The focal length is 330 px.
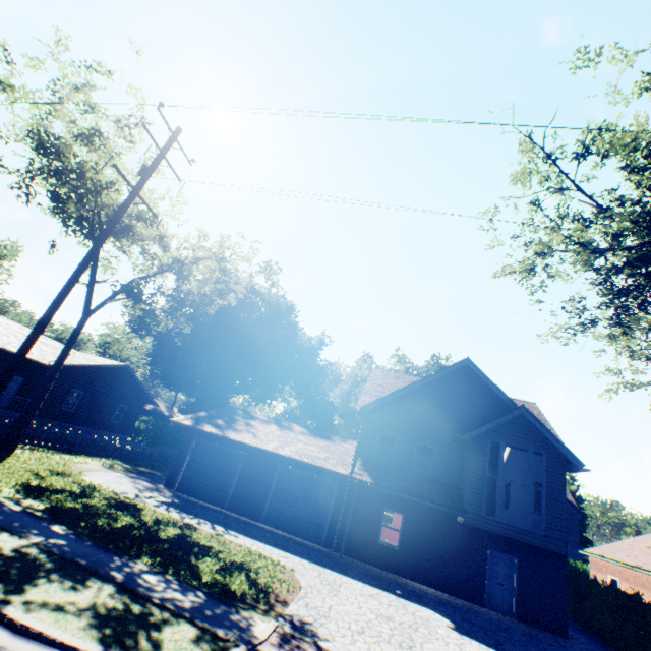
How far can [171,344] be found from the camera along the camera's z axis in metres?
41.6

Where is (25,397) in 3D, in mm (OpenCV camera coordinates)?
(-20808, 4981, 22609)

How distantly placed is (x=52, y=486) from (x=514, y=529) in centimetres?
1877

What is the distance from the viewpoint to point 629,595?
14.0 metres

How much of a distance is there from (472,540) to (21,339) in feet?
99.8

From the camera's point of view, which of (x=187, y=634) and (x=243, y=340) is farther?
(x=243, y=340)

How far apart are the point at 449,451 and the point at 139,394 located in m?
28.1

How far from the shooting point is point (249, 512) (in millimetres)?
17266

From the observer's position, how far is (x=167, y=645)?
17.4 feet

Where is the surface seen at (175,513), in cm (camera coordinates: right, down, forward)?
(-635, 794, 1377)

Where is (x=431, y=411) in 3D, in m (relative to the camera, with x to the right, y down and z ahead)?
(5.92, 4.79, 18.14)

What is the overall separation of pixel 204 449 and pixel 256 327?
27742 millimetres

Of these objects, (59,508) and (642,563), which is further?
(642,563)

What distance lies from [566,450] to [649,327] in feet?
22.5

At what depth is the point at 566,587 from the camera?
14.1 m

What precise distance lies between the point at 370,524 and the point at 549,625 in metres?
8.05

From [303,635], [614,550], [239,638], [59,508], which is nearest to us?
[239,638]

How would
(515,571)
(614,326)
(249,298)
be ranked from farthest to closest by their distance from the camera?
(249,298)
(614,326)
(515,571)

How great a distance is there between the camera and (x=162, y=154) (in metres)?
10.4

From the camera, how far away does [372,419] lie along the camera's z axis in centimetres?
1842

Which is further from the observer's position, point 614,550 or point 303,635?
point 614,550

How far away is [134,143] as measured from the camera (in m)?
15.6

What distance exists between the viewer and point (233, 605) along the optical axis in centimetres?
729
